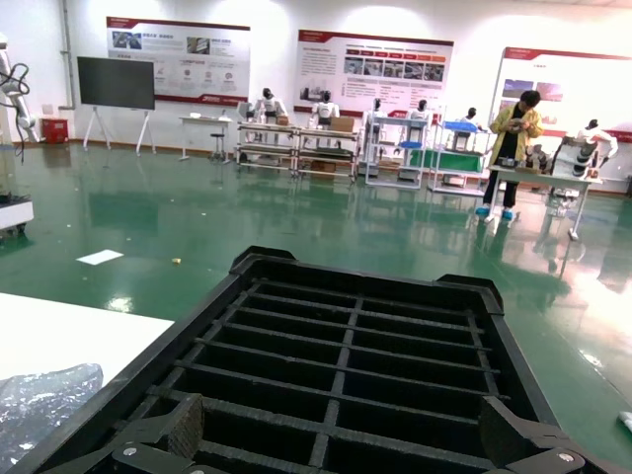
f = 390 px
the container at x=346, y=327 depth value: 17 inches.
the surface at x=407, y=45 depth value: 236 inches.
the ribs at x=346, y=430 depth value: 12 inches.
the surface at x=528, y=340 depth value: 86 inches.
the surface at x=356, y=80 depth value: 244 inches.
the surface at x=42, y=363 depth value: 21 inches.
